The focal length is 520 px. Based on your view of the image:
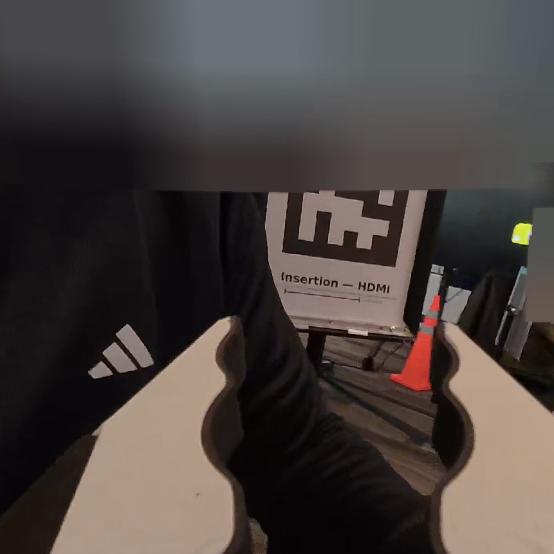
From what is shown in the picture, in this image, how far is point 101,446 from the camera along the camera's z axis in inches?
3.51

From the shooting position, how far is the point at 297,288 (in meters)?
0.68

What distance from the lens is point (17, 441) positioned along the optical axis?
216 mm

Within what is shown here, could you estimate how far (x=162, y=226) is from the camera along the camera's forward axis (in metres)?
0.29

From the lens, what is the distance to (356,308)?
689 millimetres

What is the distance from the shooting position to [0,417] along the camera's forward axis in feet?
0.70

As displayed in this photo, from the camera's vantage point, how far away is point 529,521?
67 millimetres

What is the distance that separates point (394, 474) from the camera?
1.249 ft

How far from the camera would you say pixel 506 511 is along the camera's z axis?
6.8 cm
